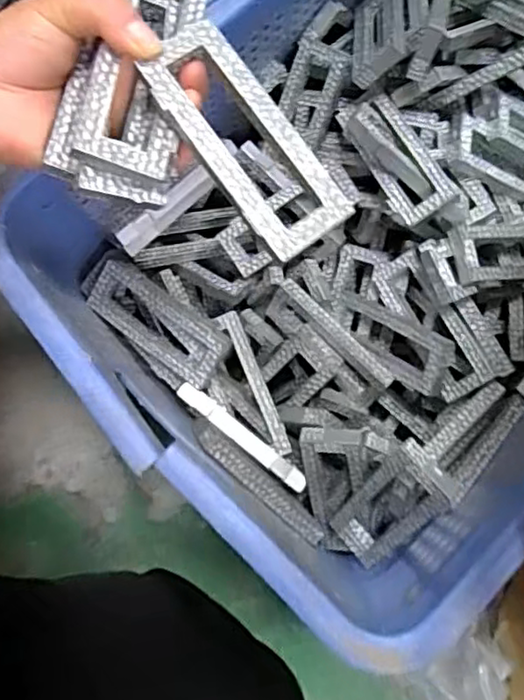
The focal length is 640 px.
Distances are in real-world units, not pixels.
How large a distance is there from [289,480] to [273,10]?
1.098ft

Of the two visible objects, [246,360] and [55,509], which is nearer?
[246,360]

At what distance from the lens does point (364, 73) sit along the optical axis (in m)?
0.44

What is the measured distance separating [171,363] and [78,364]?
127mm

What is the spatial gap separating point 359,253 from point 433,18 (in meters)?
0.19

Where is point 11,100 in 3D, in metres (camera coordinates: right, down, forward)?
(-0.113, -0.113, 0.277)

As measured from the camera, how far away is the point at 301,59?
0.47 m

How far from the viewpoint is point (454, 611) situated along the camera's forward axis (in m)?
0.34

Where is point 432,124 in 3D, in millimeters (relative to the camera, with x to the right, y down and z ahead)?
(139, -184, 493)

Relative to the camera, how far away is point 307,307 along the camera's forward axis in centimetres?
50.3

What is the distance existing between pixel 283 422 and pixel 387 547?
0.11 metres

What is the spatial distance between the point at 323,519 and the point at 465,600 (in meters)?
0.16

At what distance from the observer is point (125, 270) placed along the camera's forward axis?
48.3 cm

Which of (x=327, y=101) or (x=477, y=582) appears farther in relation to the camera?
(x=327, y=101)

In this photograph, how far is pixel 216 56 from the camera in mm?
273

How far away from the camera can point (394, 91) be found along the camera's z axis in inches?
18.22

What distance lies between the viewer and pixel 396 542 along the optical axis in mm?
452

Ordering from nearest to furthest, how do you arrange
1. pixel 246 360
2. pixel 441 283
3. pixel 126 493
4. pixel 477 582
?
1. pixel 477 582
2. pixel 441 283
3. pixel 246 360
4. pixel 126 493

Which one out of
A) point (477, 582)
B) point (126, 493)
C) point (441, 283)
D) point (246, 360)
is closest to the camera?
point (477, 582)

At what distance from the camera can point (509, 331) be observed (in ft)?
1.65

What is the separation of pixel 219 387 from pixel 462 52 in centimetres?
33.4

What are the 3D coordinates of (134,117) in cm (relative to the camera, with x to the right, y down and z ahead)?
(-6.3, -11.6, 30.4)
